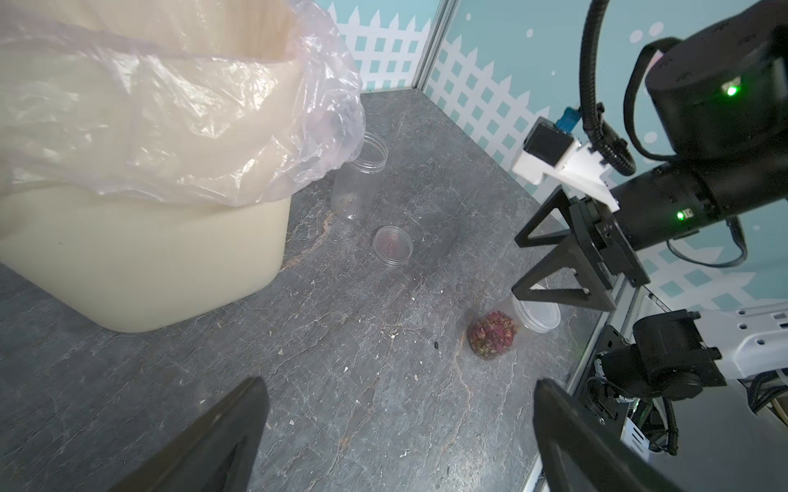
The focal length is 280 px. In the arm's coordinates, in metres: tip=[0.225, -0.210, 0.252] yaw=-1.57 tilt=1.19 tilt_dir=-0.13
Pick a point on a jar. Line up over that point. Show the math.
Jar: at (515, 322)
Where the gripper would land: (319, 453)
Error right in the image ≈ 0.195 m
Error up in the image ≈ 0.117 m
Image right, in the arm's axes = (cos(yaw), sin(yaw)) = (cos(-1.57), sin(-1.57)) = (0.001, -1.000)
Image up, in the arm's axes = (-sin(yaw), cos(yaw)) = (1.000, 0.001)
Move = error right × image right + error up × image up = 0.195 × (0.001, -1.000) + 0.117 × (1.000, 0.001) = (0.117, -0.195) m
New position = tip + move = (0.225, -0.210) + (0.117, -0.195) = (0.342, -0.405) m
Distance to move = √(0.117² + (-0.195)²) = 0.227 m
Lined up before moving (within 0.02 m)? 0.227 ≥ 0.02, so no
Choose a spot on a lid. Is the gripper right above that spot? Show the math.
Lid: at (540, 315)
Where the gripper would land: (319, 453)
Error right in the image ≈ 0.212 m
Error up in the image ≈ 0.117 m
Image right, in the arm's axes = (cos(yaw), sin(yaw)) = (cos(-1.57), sin(-1.57)) = (0.001, -1.000)
Image up, in the arm's axes = (-sin(yaw), cos(yaw)) = (1.000, 0.001)
Move = error right × image right + error up × image up = 0.212 × (0.001, -1.000) + 0.117 × (1.000, 0.001) = (0.117, -0.212) m
New position = tip + move = (0.225, -0.210) + (0.117, -0.212) = (0.342, -0.422) m
Distance to move = √(0.117² + (-0.212)²) = 0.242 m
Lined up (within 0.02 m)? 0.242 ≥ 0.02, so no
